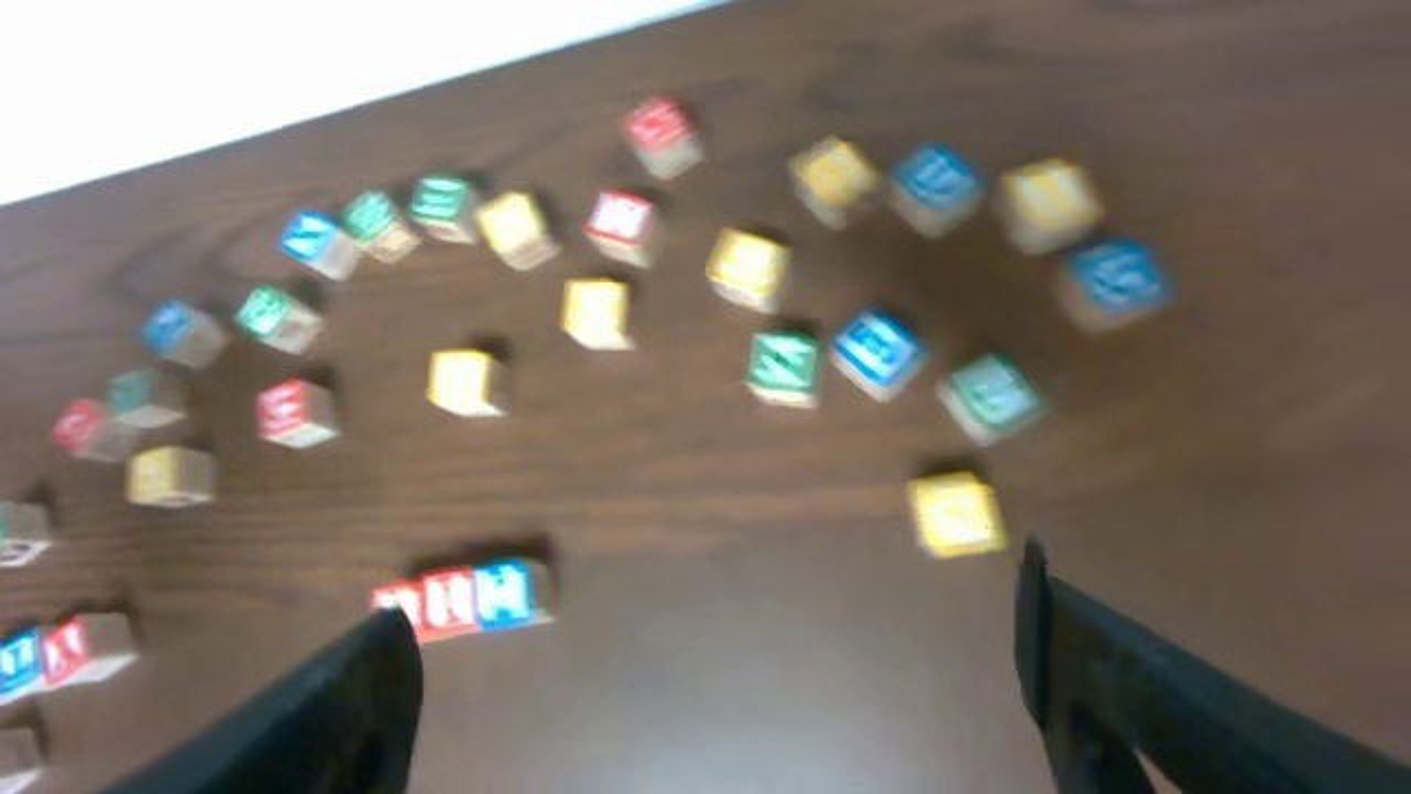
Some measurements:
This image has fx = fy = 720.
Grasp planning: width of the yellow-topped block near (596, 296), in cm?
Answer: 3.8 centimetres.
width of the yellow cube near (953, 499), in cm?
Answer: 3.8 centimetres.
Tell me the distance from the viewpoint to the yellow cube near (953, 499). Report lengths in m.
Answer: 0.342 metres.
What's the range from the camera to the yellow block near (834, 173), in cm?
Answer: 39.5 centimetres.
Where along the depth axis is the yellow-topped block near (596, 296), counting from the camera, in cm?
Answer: 40.4 centimetres.
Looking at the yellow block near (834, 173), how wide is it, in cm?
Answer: 3.3 centimetres.
